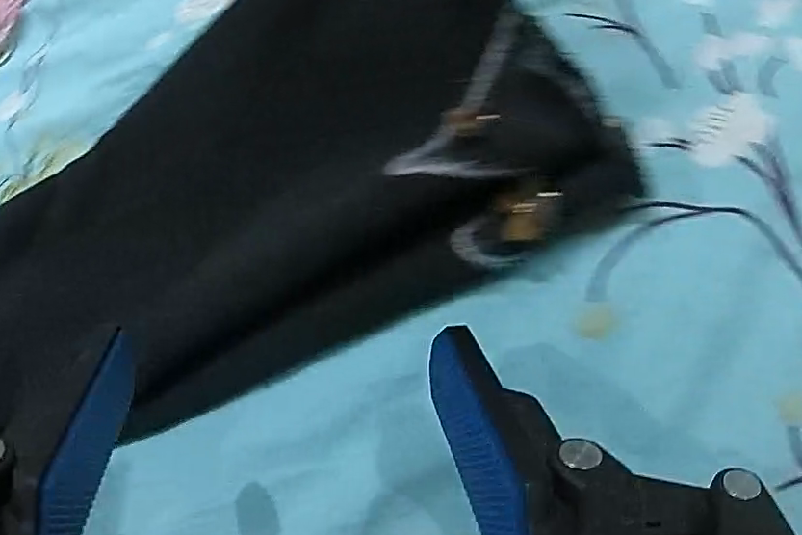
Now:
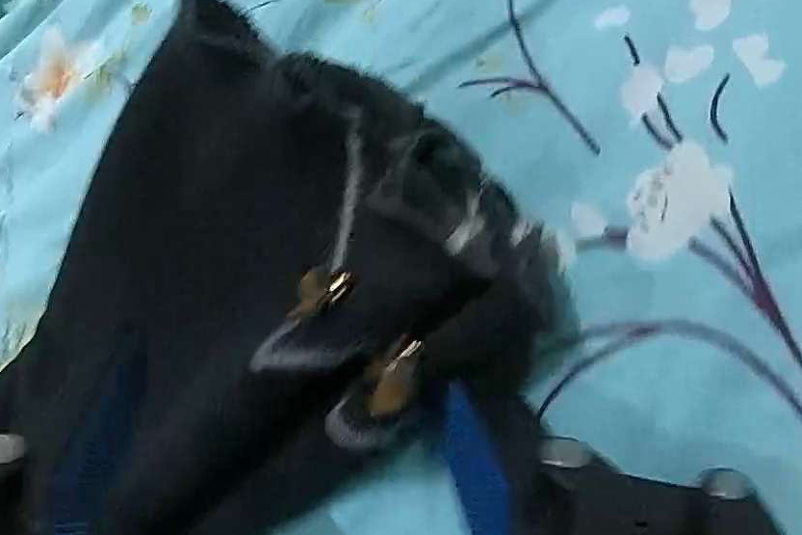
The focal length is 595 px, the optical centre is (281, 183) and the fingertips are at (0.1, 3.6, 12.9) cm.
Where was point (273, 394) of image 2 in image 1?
[412, 197]
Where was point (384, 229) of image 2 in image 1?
[531, 88]
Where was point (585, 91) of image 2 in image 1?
[671, 43]
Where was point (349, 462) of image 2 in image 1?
[468, 275]
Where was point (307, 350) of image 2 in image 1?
[453, 164]
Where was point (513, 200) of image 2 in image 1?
[604, 103]
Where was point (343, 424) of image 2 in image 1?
[470, 243]
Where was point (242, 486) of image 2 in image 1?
[355, 283]
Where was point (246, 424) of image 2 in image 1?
[380, 218]
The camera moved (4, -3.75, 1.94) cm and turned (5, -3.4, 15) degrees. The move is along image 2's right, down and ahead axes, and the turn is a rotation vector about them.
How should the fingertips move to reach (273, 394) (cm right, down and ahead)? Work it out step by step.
Match in image 1: (412, 197)
Lens distortion: small
Corrected for the turn = (412, 197) rotated by (-5, 3.4, -15) degrees = (456, 209)
Disparity in y = 209 - 394 = -185 px
Pixels from centre = 209 - 183 = 26 px
Depth = (focal length * move down - pixels from centre * move ahead) / disparity = (595 * (-3.75) - 26 * 1.94) / (-185) = (-2231.25 - 50.44) / (-185) = -2281.69 / (-185) = 12.3 cm
Right of the camera: about -0.2 cm
Down from the camera: about 4.6 cm
Offset = (right, down, depth) - fingertips = (-0.2, 4.6, 12.3) - (0.1, 3.6, 12.9) = (-0.3, 1.0, -0.6) cm
Between the fingers? yes
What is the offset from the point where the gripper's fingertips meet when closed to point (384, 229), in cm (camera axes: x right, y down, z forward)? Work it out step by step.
Match in image 1: (531, 88)
Lens distortion: too large to triangulate
Depth by eye: about 11.0 cm
Right of the camera = (x - centre x) * depth / focal length = (384 - 281) * 11.0 / 595 = 1.9 cm
Down from the camera = (y - centre y) * depth / focal length = (229 - 183) * 11.0 / 595 = 0.9 cm
Offset = (right, down, depth) - fingertips = (1.9, 0.9, 11.0) - (0.1, 3.6, 12.9) = (1.8, -2.7, -1.9) cm
Between the fingers? no
